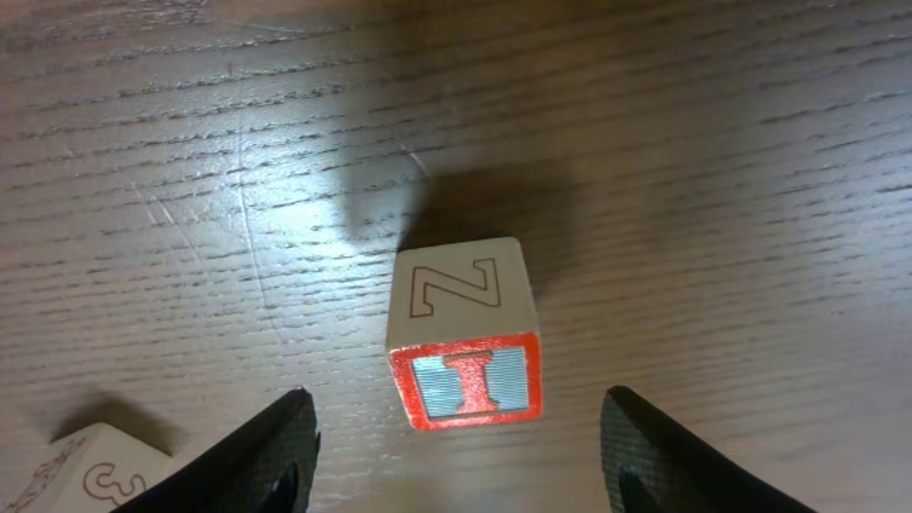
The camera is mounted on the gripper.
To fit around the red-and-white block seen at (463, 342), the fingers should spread 2.9 centimeters.
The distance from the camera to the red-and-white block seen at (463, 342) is 8.7 centimeters.
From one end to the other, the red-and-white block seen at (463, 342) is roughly 4.1 centimeters.
